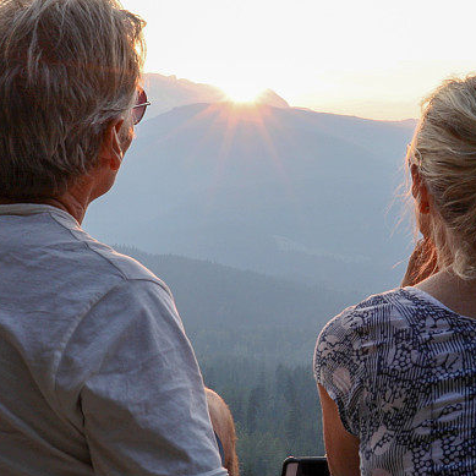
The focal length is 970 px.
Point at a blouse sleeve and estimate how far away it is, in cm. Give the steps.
Pixel: (340, 367)
Opposite edges: (334, 318), (349, 432)
Size in the image = √((349 - 334)² + (432 - 318)²) = 115 px
Actual size ≈ 13.0 cm
Depth = focal length × actual size / size in the image = 970 × 13.0 / 115 = 109.7 cm
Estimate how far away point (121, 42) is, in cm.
91.4
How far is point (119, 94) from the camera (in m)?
0.914
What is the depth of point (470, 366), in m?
1.026
